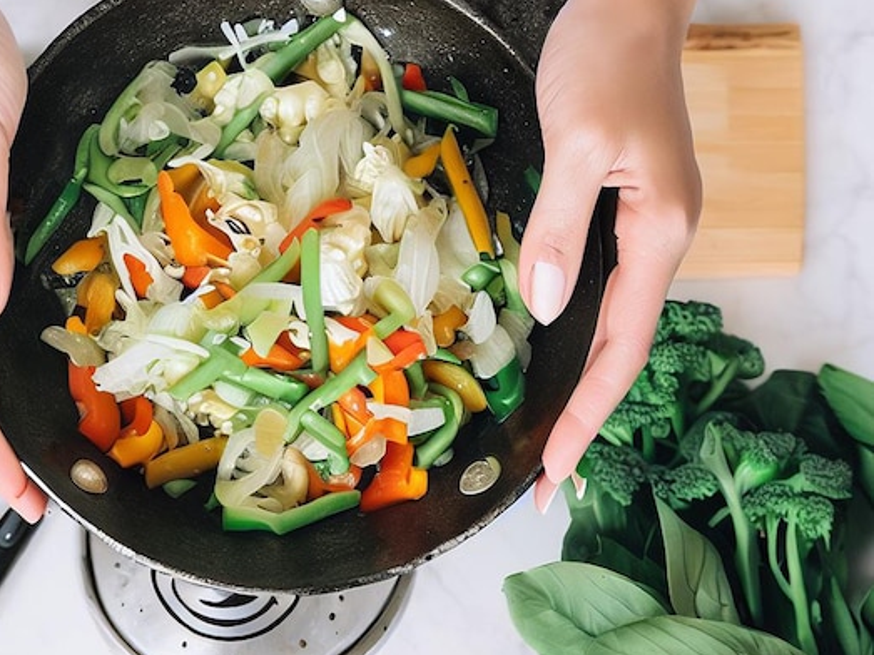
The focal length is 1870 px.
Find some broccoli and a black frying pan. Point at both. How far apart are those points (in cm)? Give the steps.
Broccoli: at (754, 475), depth: about 79.0 cm
Black frying pan: at (45, 164), depth: about 77.2 cm
Offset across the image: about 32.4 cm
Depth offset = 79.0 - 77.2 = 1.8 cm
Distance = sqrt(offset across the image^2 + depth offset^2) = sqrt(32.4^2 + 1.8^2) = 32.4 cm
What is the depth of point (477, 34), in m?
0.771
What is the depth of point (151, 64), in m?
0.796
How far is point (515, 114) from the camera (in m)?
0.783
